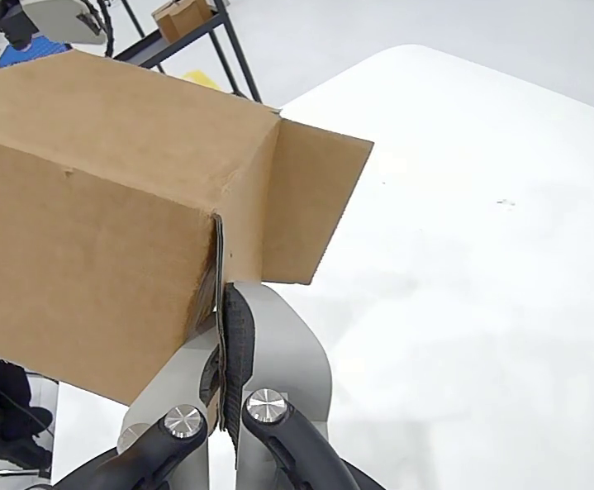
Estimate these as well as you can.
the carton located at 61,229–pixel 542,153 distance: 41.1 cm
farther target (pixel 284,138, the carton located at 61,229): Pixel 284,138
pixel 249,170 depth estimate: 11.2 cm
